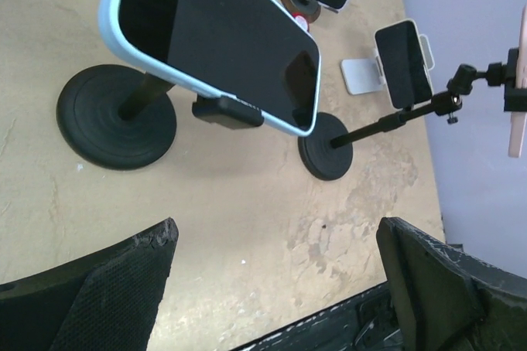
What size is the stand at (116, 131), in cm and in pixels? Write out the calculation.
Real size ≈ 11.0 cm
Edges: (116, 65), (116, 168)
Size in the image = 168 − 65 = 103 px
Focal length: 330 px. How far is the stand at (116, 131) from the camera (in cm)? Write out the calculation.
Depth = focal length × real size / size in the image = 330 × 11.0 / 103 = 35.2 cm
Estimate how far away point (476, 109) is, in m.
0.75
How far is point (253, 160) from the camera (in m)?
0.46
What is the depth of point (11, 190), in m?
0.29
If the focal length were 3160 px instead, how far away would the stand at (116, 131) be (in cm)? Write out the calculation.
Depth = focal length × real size / size in the image = 3160 × 11.0 / 103 = 337.5 cm
